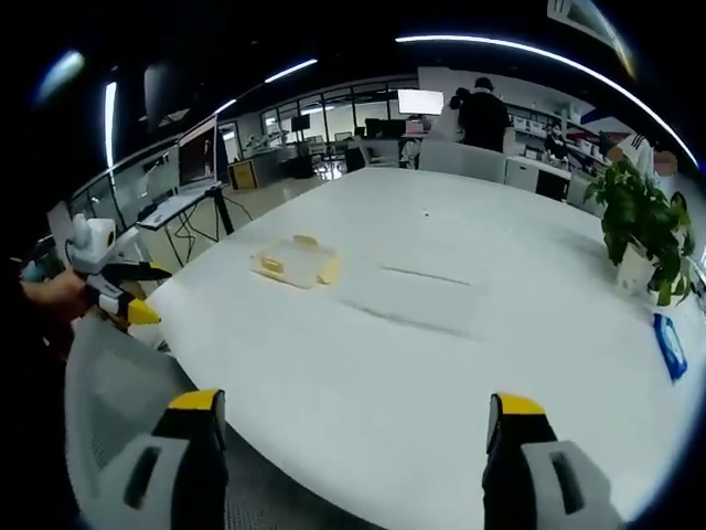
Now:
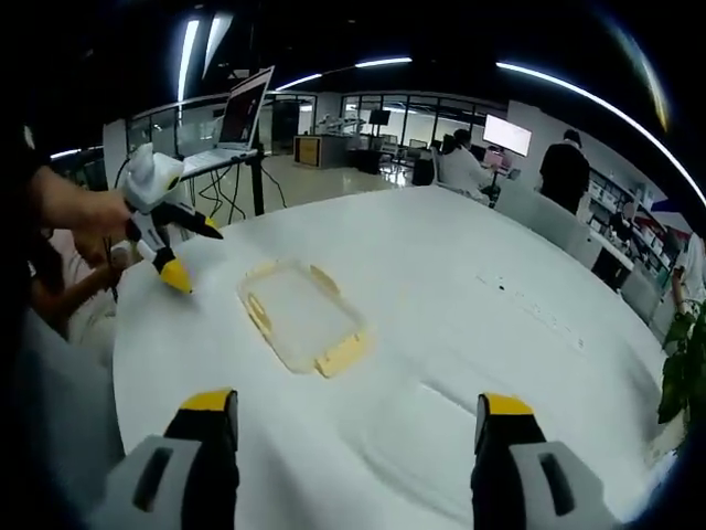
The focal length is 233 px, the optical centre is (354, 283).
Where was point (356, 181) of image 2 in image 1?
[296, 188]
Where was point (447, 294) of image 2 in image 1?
[386, 227]
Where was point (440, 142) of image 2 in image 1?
[363, 128]
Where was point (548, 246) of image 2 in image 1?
[471, 181]
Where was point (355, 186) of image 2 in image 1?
[296, 192]
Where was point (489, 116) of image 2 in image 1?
[400, 90]
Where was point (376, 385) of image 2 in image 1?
[356, 277]
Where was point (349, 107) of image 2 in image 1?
[269, 122]
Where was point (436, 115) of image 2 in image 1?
[352, 103]
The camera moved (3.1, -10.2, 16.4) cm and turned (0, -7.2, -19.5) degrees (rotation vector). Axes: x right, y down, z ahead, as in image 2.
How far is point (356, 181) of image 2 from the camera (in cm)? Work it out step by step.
Match in image 1: (296, 188)
Lens distortion: too large to triangulate
Depth ≈ 366.2 cm
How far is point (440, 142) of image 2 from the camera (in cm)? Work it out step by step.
Match in image 1: (363, 128)
Lens distortion: too large to triangulate
Depth ≈ 409.7 cm
